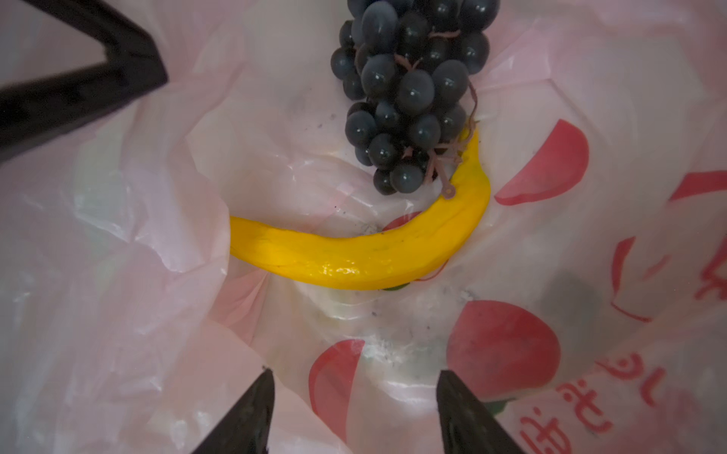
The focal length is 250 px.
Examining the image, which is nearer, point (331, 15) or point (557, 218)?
point (557, 218)

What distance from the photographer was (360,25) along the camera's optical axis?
0.492 feet

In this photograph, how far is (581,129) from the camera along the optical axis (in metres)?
0.149

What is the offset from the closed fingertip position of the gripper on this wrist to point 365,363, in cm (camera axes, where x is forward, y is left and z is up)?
(6.3, -0.7, -2.1)

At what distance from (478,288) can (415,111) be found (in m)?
0.099

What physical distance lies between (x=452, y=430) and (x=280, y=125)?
0.199 meters

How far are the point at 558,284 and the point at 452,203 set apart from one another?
0.241 feet

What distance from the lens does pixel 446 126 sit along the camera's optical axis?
0.137m

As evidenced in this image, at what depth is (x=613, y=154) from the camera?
144 millimetres

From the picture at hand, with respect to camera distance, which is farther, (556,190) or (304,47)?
(304,47)

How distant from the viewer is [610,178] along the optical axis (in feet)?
0.469

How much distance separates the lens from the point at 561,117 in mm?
152

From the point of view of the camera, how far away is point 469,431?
0.067 m

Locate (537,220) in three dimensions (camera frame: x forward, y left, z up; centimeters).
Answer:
(14.8, -10.5, 1.1)

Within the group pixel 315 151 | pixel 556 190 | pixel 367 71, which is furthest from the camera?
pixel 315 151

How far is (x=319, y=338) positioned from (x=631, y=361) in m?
0.143

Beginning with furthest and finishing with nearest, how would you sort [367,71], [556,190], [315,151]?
[315,151]
[556,190]
[367,71]

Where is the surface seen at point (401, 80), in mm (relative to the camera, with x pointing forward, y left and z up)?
(125, -22, 74)

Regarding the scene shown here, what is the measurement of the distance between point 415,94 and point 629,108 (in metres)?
0.130

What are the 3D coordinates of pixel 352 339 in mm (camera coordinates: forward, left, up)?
(161, 2, -59)

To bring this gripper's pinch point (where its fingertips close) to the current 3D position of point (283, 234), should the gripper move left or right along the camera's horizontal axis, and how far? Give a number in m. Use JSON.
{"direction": "left", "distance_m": 0.041}

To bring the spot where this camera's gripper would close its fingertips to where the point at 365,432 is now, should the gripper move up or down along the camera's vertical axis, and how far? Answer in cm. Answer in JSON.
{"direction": "down", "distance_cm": 5.7}

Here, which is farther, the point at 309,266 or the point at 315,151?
the point at 315,151

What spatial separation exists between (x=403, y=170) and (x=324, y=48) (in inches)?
5.01

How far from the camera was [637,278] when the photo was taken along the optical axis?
0.441 feet

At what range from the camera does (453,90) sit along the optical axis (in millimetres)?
125

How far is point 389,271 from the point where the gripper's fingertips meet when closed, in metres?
0.056
